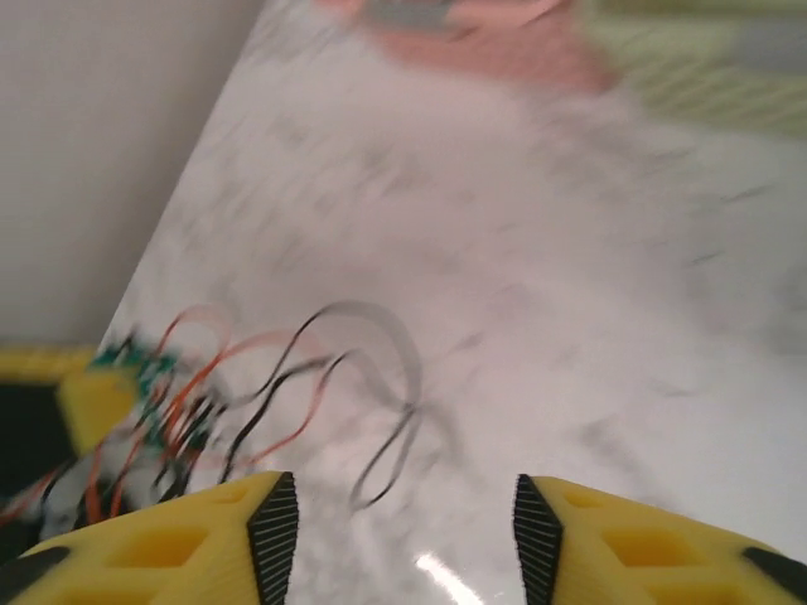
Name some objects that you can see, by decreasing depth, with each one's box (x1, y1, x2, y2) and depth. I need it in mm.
pink plastic basket: [319, 0, 615, 92], 254 mm
light green plastic basket: [579, 0, 807, 136], 172 mm

